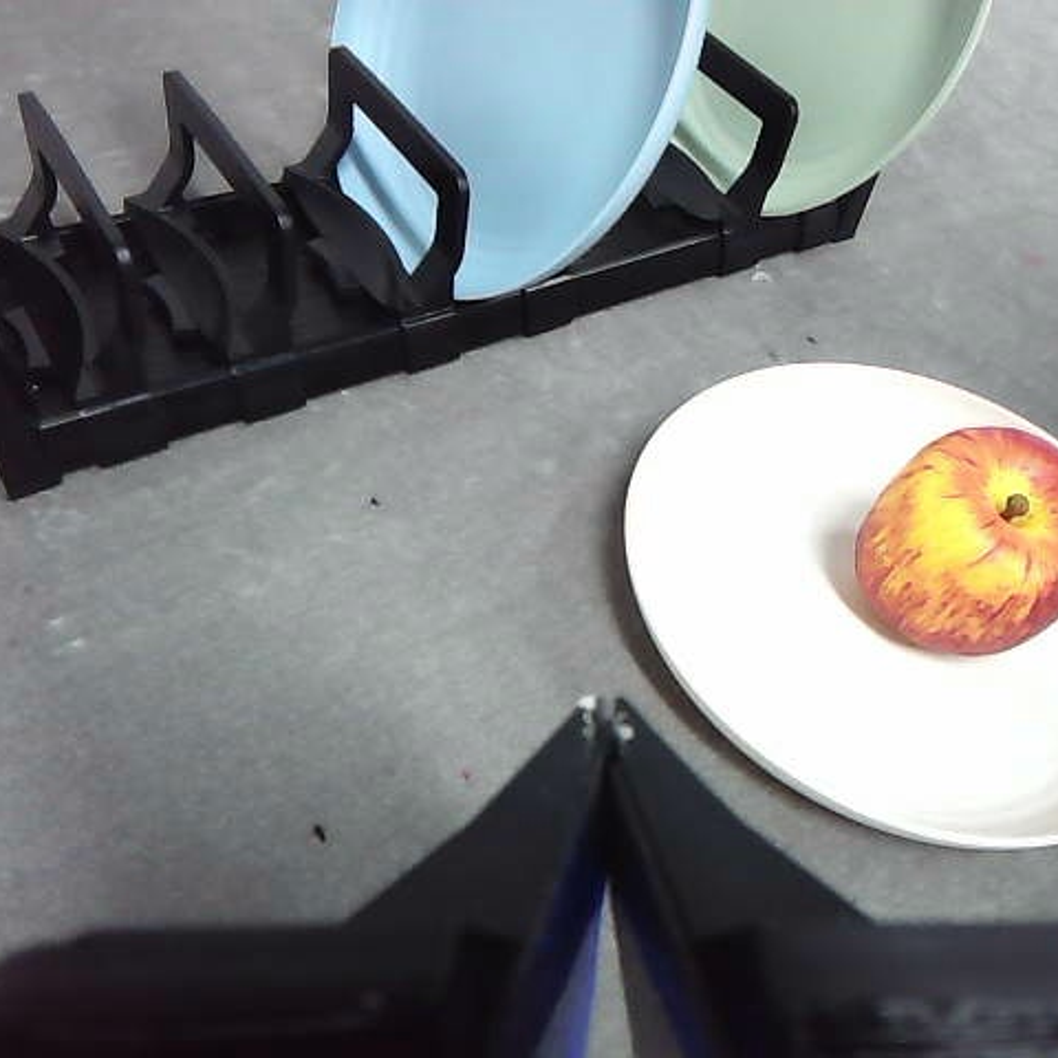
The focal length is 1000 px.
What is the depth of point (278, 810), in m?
0.28
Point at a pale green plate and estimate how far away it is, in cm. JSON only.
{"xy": [869, 67], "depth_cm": 44.1}
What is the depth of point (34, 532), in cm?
32.6
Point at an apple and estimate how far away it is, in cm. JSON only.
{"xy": [981, 541], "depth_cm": 30.2}
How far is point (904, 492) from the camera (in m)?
0.32
